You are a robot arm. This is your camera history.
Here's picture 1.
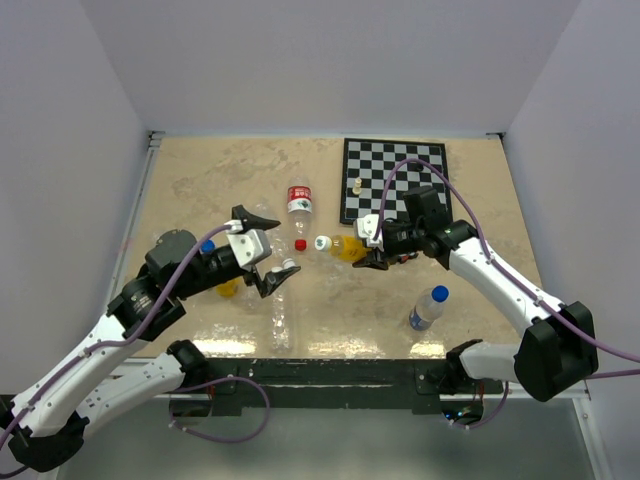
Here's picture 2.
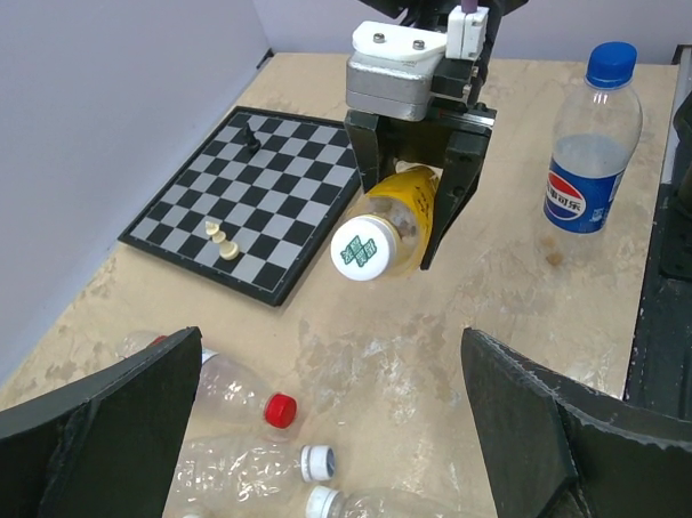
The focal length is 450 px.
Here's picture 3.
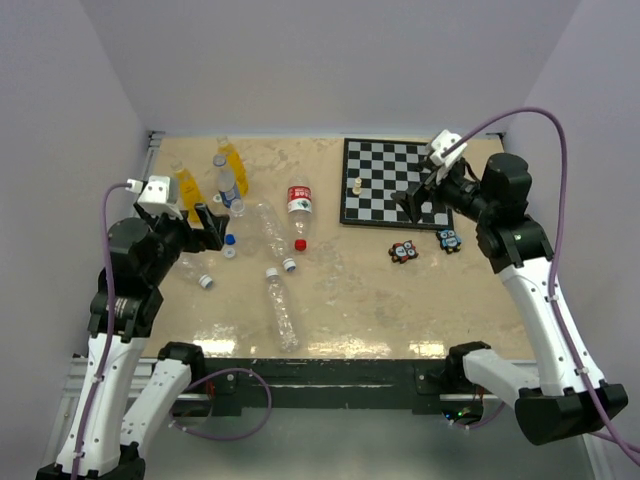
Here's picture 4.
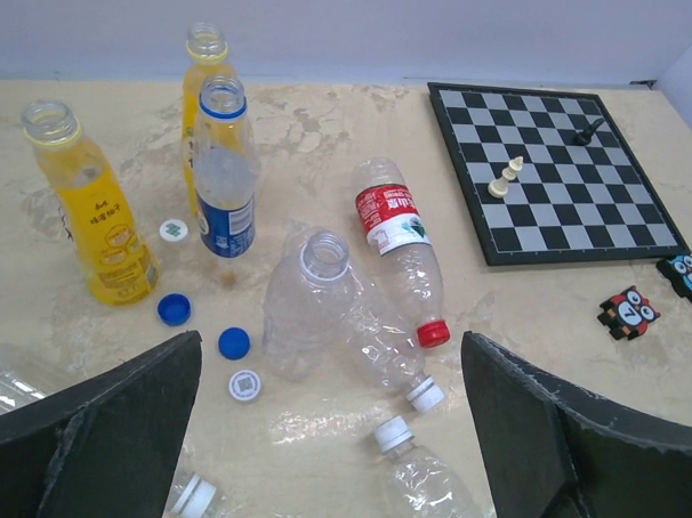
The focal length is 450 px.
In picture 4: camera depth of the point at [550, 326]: 52 cm
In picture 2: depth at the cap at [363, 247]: 21 cm
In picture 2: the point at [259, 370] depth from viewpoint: 51 cm
